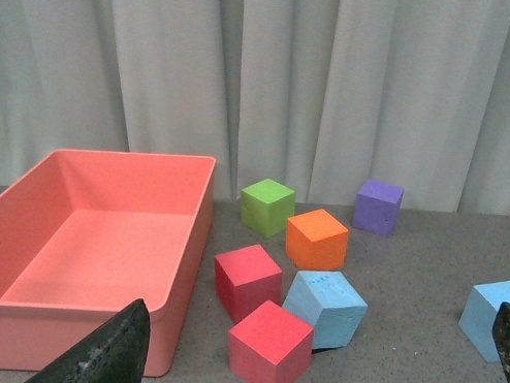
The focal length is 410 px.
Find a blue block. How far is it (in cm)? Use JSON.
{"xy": [320, 296], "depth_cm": 41.8}
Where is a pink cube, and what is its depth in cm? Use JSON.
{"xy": [271, 345], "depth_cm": 37.8}
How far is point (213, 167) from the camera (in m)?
0.59
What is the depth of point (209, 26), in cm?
57.3
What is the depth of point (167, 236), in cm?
61.3
